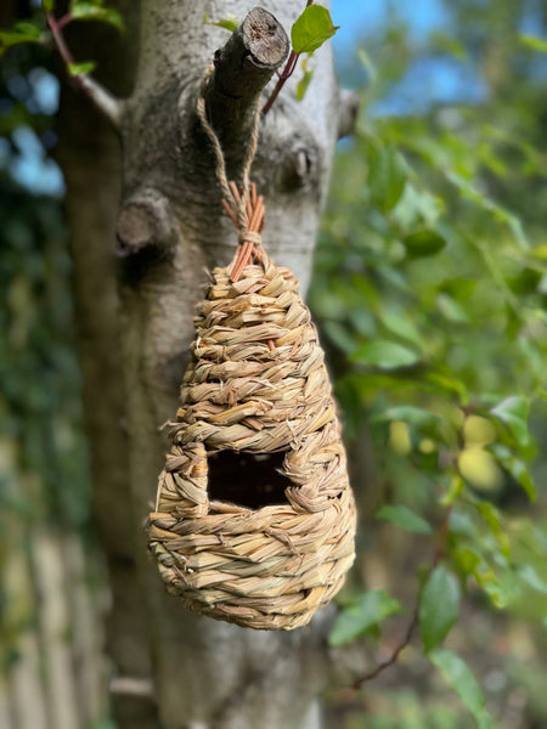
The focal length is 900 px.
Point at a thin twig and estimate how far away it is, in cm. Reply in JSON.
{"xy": [415, 611], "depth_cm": 59.6}
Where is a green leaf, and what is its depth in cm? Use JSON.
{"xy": [438, 606], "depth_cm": 56.8}
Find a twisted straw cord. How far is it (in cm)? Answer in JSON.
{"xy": [221, 164], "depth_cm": 46.2}
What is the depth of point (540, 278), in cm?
62.7
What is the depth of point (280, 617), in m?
0.448
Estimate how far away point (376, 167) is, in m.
0.594
